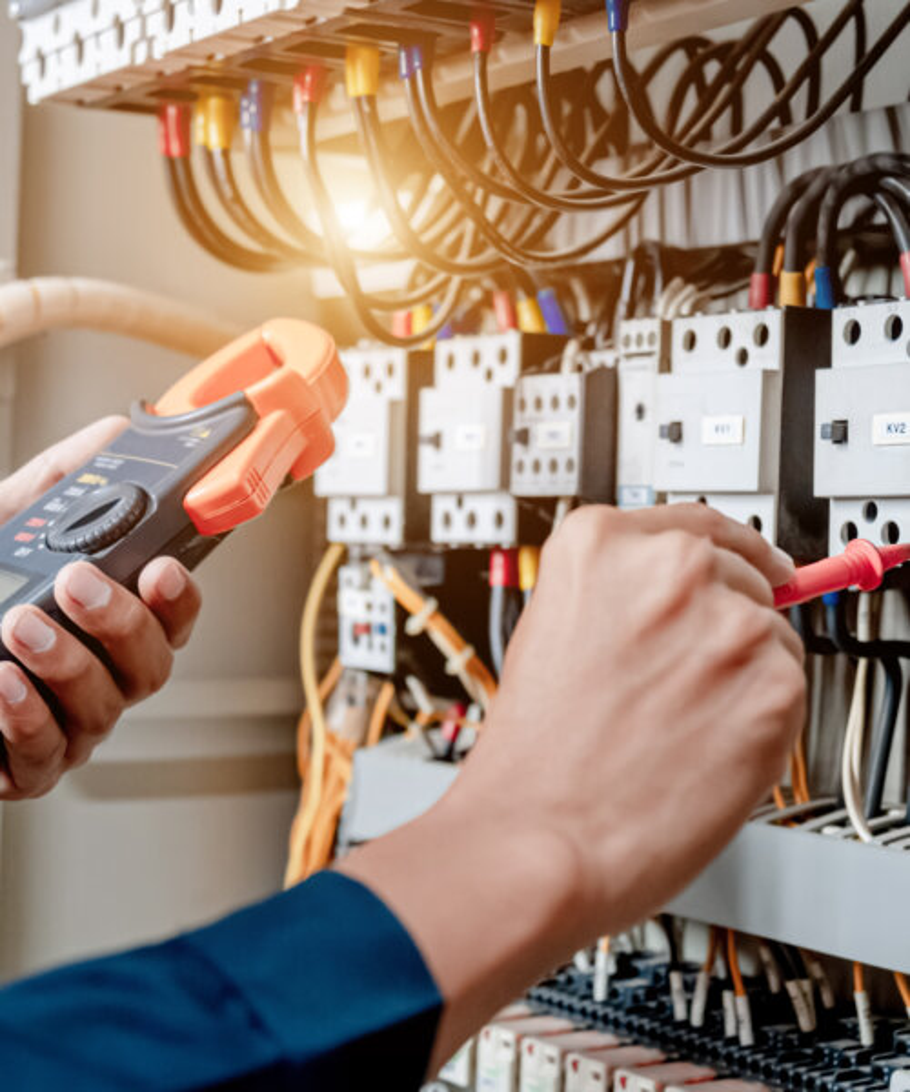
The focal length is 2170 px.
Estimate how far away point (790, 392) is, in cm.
70.0
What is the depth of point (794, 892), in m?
0.68
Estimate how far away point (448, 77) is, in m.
0.75
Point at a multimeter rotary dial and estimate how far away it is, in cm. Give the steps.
Pixel: (99, 519)
Opposite edges: (48, 546), (146, 494)
Apparent span = sqrt((146 - 48)^2 + (546 - 494)^2) = 111 px
Real span ≈ 3.3 cm
Depth = focal length * real span / apparent span = 2170 * 3.3 / 111 = 64.5 cm
